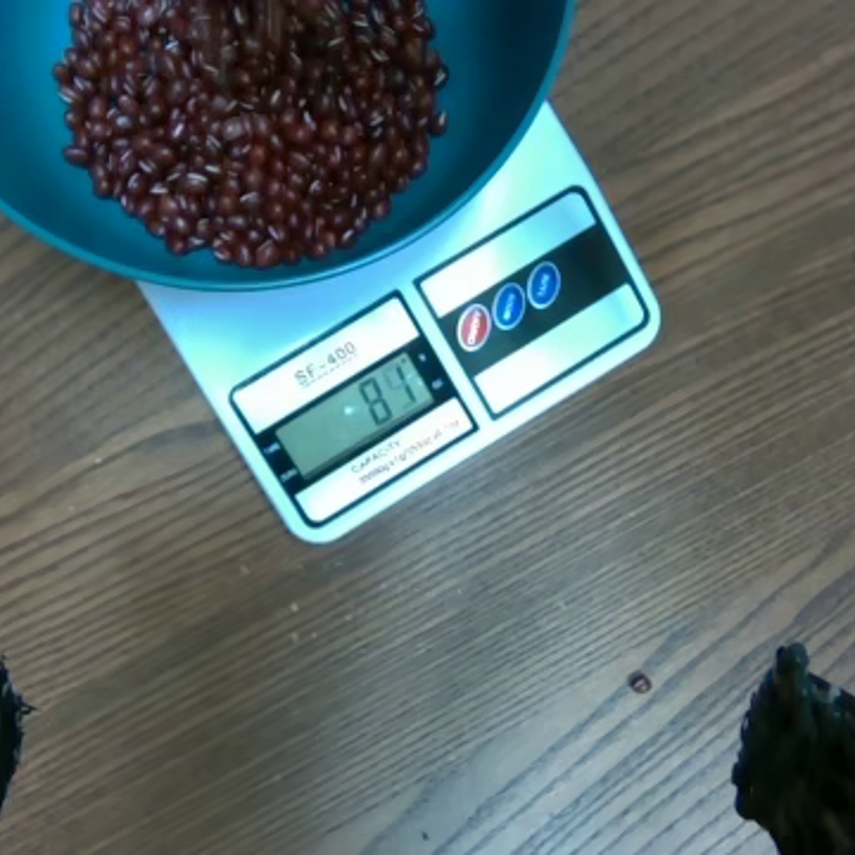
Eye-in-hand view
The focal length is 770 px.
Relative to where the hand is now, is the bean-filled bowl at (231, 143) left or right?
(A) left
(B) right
(A) left
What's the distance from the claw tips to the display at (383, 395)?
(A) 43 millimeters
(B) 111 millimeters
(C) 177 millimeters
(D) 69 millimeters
(C) 177 millimeters
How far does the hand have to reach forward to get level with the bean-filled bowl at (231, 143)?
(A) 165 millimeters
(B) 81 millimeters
(A) 165 millimeters
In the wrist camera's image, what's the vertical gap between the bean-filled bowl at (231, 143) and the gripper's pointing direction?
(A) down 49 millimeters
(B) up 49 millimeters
(B) up 49 millimeters
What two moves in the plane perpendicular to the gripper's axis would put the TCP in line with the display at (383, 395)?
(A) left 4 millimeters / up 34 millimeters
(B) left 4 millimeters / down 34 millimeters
(B) left 4 millimeters / down 34 millimeters
